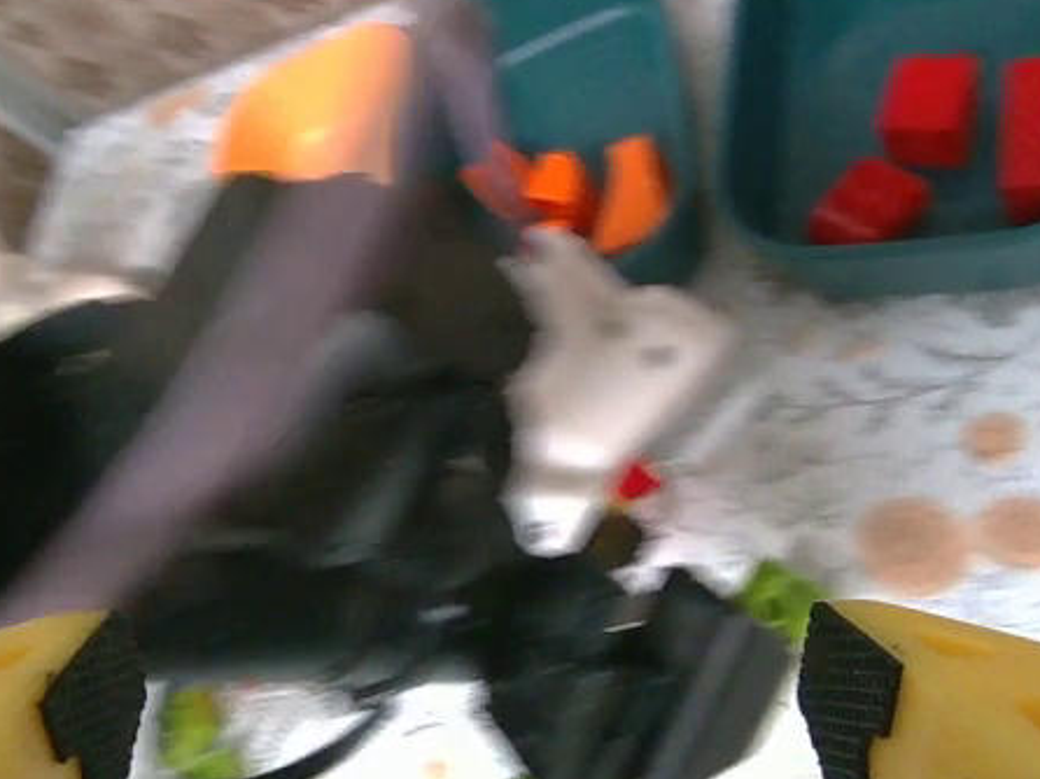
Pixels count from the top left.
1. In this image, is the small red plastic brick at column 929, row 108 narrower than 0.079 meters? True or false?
True.
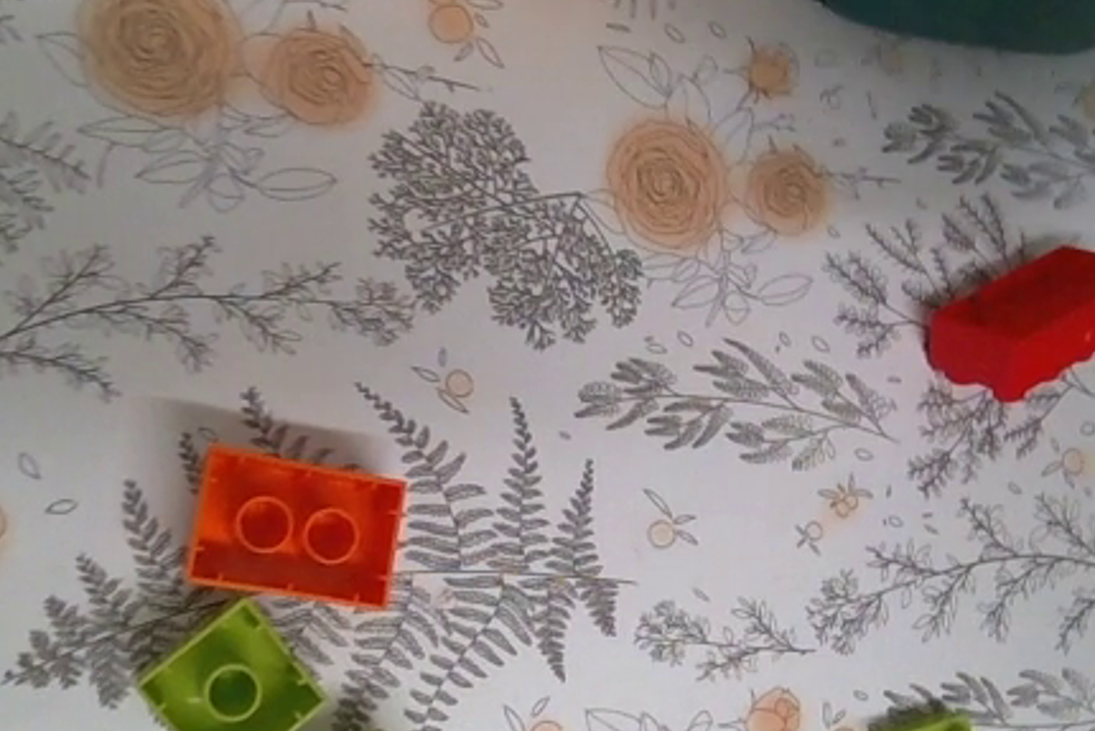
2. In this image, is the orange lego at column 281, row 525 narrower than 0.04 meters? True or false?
True.
